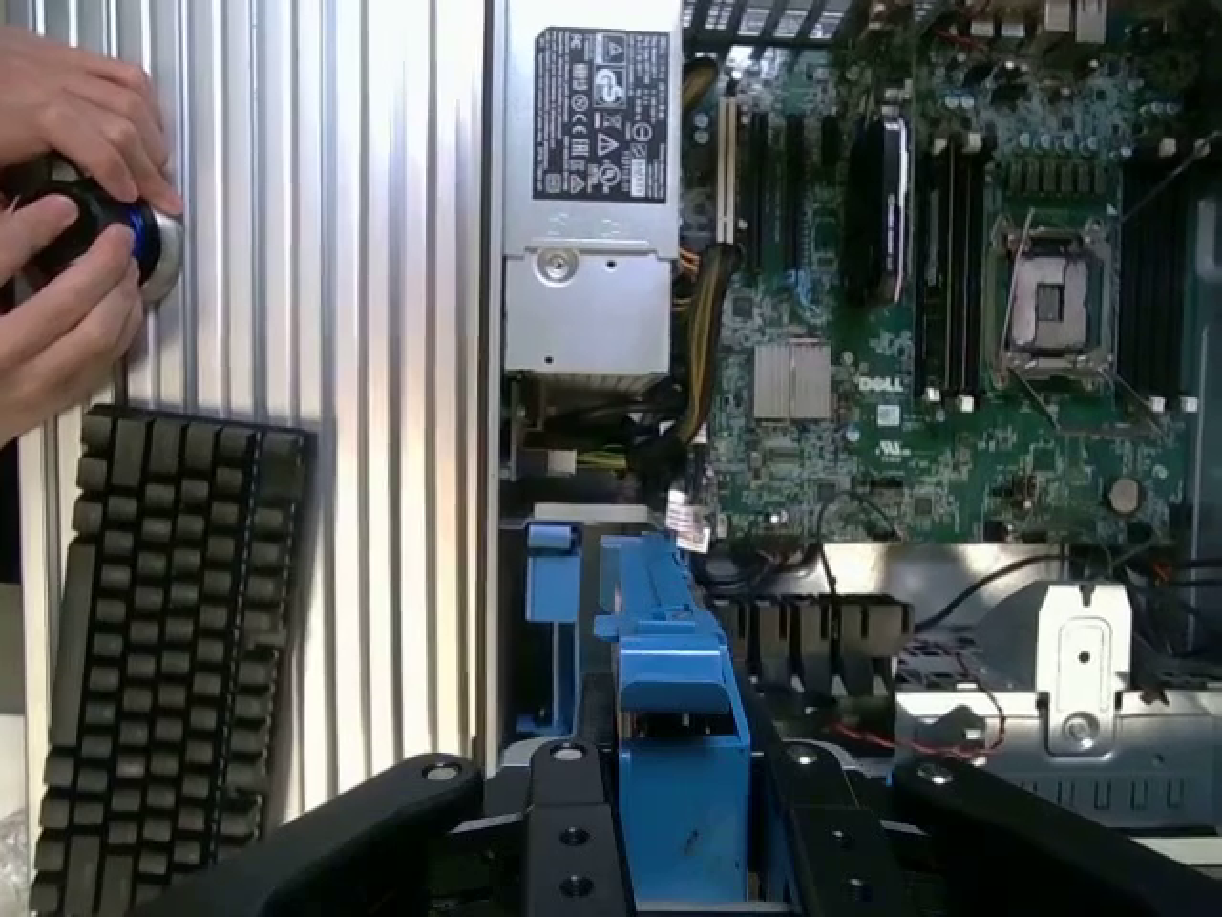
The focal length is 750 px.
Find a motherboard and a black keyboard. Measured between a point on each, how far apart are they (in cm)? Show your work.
Motherboard: at (978, 371), depth ~ 43.6 cm
Black keyboard: at (188, 507), depth ~ 41.4 cm
Offset in the image plane ~ 45.6 cm
Depth offset = 43.6 - 41.4 = 2.2 cm
Straight-line distance = sqrt(offset in the image plane**2 + depth offset**2) = sqrt(45.6**2 + 2.2**2) = 45.7 cm
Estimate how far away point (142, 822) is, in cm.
42.2
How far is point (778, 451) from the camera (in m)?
0.44
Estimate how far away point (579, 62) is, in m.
0.28
